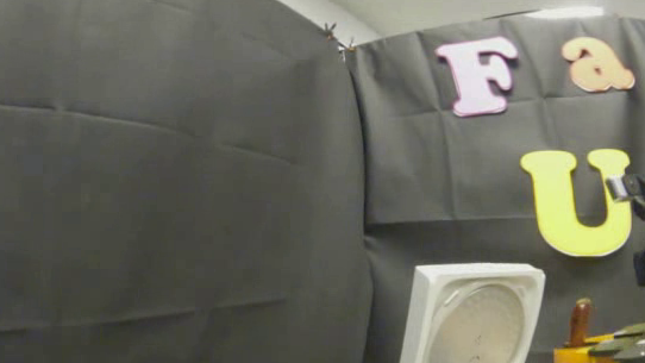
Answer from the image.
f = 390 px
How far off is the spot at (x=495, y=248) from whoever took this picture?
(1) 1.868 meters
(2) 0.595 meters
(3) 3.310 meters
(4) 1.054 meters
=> (4) 1.054 meters
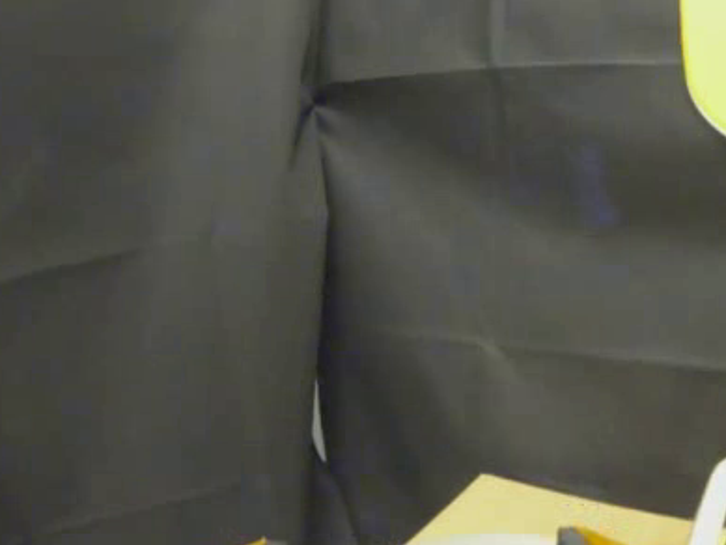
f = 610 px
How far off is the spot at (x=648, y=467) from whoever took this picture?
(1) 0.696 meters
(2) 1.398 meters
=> (1) 0.696 meters
